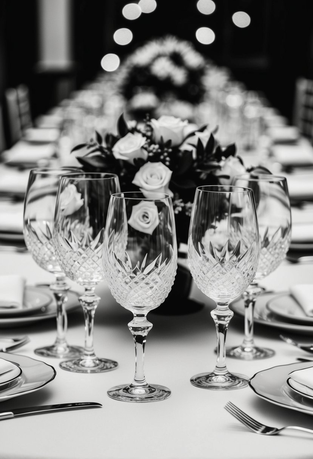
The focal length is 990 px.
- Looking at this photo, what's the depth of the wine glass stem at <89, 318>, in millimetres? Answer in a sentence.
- The distance between the lens and the wine glass stem at <89, 318> is 1142 millimetres.
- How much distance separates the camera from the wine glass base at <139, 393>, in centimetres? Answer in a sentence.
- The distance from the camera to the wine glass base at <139, 393> is 105.0 centimetres.
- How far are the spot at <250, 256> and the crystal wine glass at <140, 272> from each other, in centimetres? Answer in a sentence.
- Taking depth into account, the spot at <250, 256> and the crystal wine glass at <140, 272> are 12.5 centimetres apart.
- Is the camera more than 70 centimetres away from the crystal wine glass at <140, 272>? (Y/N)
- Y
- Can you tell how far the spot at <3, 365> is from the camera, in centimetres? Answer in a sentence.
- The spot at <3, 365> sits 104.2 centimetres from the camera.
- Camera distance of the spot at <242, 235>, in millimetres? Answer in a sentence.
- Along the camera's viewing axis, the spot at <242, 235> is 1052 millimetres out.
